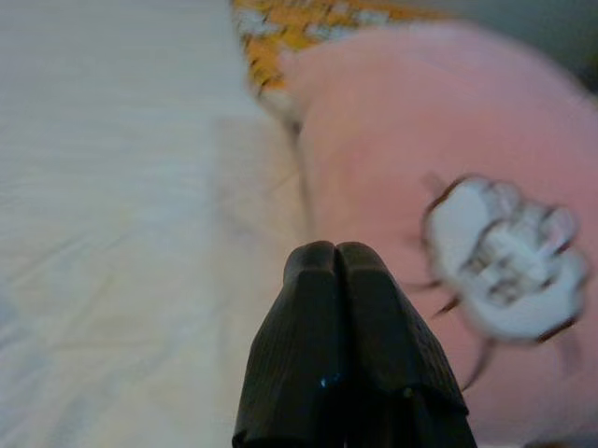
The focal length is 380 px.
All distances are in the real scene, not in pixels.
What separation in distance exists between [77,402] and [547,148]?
1.012 ft

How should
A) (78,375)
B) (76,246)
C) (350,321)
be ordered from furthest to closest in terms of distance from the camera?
1. (76,246)
2. (78,375)
3. (350,321)

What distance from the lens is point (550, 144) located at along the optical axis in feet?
0.759

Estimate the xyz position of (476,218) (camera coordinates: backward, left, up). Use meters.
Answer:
(-0.197, -0.090, 0.003)

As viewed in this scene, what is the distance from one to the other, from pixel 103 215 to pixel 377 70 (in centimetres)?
25.2

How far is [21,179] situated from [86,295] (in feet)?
0.500

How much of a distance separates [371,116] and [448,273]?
0.130 metres

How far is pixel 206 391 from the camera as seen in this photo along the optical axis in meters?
0.222

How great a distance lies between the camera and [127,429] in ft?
0.660

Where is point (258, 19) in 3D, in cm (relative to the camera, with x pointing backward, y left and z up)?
(-80.7, 9.7, 44.5)

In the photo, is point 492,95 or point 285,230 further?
point 285,230

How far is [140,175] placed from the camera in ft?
1.186

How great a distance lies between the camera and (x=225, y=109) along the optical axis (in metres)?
0.491

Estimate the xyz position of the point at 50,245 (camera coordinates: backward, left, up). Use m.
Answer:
(-0.279, 0.188, -0.015)

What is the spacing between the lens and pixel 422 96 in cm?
26.2

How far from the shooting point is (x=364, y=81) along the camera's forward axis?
0.955 ft

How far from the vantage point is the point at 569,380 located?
17.0 centimetres

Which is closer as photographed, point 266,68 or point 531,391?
point 531,391

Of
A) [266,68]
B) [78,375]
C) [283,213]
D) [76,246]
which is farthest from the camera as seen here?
[266,68]

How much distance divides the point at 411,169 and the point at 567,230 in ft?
0.281

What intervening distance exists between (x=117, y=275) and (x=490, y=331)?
23.9cm

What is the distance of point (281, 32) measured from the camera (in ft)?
2.508

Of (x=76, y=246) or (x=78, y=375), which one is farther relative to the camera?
(x=76, y=246)
